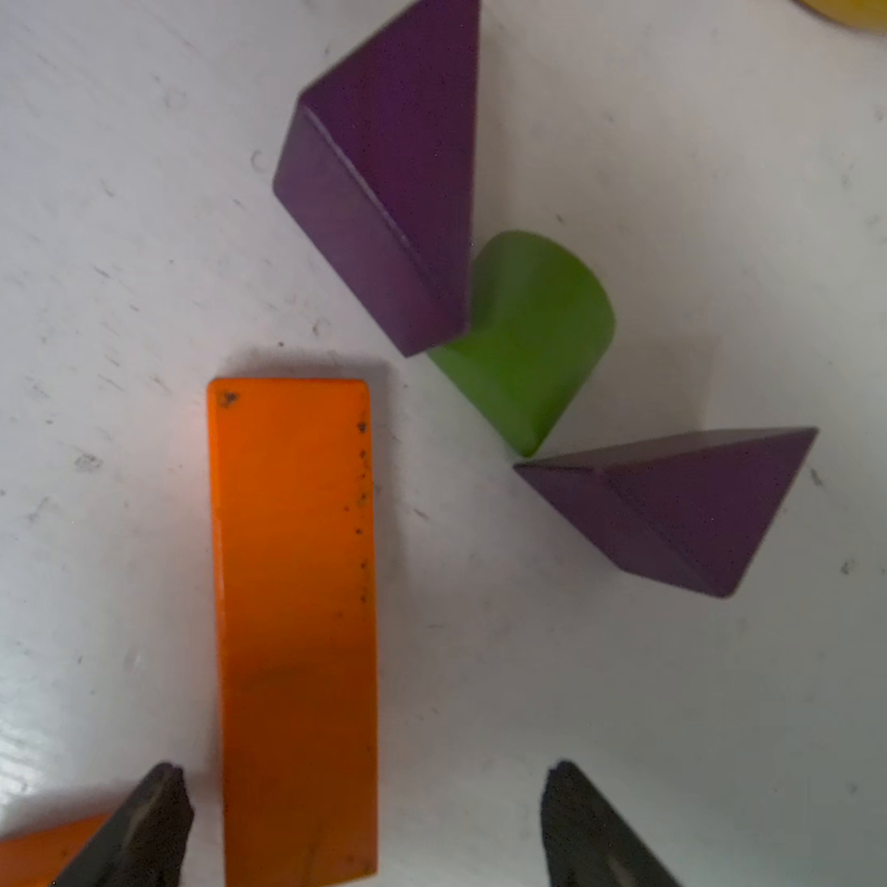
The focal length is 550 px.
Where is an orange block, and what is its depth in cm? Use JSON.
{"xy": [295, 589], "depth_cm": 9.8}
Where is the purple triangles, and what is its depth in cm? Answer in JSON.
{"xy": [680, 504], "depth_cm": 10.6}
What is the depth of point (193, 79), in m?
0.10
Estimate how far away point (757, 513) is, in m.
0.11
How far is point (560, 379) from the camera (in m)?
0.11
